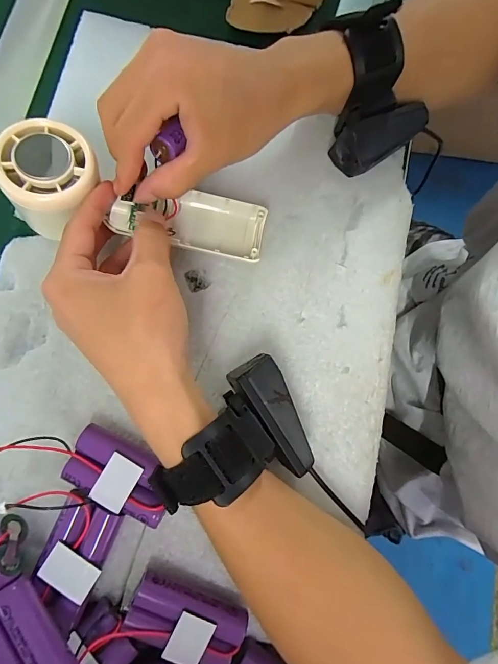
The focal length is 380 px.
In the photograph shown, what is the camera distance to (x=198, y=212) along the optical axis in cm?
26.3

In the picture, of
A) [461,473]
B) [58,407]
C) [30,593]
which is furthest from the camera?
[461,473]

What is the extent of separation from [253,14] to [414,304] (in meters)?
0.319

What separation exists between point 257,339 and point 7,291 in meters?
0.174

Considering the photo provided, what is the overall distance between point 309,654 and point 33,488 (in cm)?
18.1

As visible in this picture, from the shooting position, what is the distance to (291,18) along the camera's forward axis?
1.004 ft

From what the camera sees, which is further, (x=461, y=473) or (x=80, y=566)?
(x=461, y=473)

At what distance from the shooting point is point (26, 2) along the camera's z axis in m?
0.325

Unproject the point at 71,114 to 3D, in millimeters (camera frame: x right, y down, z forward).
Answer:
(-138, -169, 286)

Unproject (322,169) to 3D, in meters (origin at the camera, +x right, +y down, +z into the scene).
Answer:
(0.055, -0.124, 0.284)

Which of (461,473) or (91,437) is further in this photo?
(461,473)

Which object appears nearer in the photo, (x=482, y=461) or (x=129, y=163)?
(x=129, y=163)

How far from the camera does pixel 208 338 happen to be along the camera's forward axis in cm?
26.1

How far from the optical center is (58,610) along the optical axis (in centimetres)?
21.2

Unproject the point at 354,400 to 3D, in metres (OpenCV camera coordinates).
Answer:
(0.072, 0.046, 0.259)

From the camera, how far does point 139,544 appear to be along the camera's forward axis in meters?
0.237

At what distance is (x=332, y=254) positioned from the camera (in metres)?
0.275

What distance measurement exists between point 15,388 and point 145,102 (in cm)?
19.2

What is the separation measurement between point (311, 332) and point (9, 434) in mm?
207

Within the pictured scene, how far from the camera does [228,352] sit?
0.259m

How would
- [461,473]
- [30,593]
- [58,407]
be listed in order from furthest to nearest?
[461,473], [58,407], [30,593]

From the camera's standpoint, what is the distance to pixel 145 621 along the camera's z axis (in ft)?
0.714

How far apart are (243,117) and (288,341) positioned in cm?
14.2
